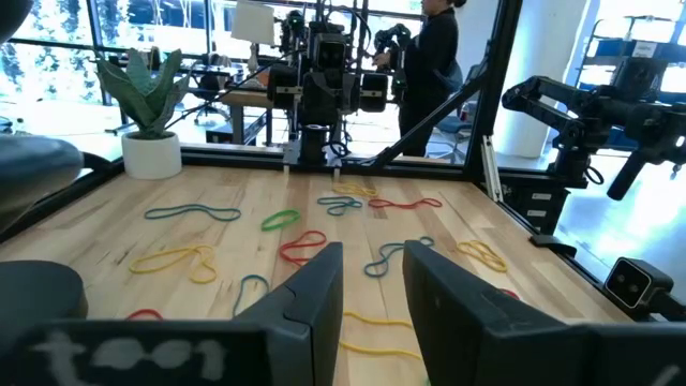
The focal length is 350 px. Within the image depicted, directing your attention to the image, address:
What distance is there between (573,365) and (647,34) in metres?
4.773

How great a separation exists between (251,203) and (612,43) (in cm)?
430.4

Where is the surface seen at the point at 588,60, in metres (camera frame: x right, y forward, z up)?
(2.473, 3.485, 1.387)

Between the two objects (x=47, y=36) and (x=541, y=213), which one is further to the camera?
(x=47, y=36)

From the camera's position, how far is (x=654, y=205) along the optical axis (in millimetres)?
3291

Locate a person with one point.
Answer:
(440,54)

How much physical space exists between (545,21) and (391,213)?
3.642m

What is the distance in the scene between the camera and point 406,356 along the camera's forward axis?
31.1 cm

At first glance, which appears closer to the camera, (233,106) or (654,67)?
(654,67)

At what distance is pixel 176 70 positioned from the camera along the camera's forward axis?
58.5 cm

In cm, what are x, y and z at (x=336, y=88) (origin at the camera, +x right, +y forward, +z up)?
(-1.5, 56.7, 17.7)

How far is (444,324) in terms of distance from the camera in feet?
0.248

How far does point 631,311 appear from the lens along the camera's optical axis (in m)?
0.389

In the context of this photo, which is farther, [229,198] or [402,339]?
[229,198]

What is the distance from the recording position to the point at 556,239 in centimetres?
53.8

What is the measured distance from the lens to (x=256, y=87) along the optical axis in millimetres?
2138

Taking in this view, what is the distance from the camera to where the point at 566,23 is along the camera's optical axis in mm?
3251

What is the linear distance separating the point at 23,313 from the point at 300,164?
518 millimetres
